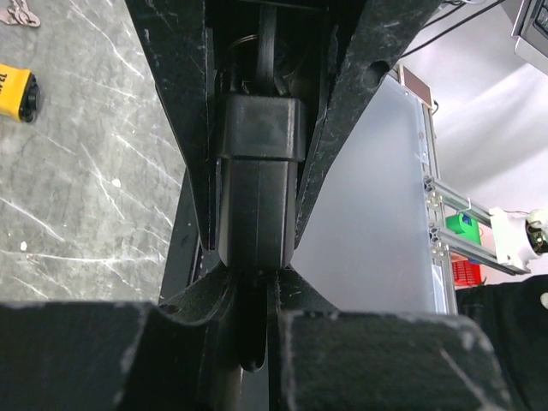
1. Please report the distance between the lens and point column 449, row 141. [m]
About 1.16 metres
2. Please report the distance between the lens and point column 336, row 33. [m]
About 0.09 metres
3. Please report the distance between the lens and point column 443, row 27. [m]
About 0.74 metres
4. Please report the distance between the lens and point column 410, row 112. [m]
About 0.83 metres
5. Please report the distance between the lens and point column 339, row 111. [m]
About 0.10 metres
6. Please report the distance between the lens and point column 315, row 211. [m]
About 0.53 metres
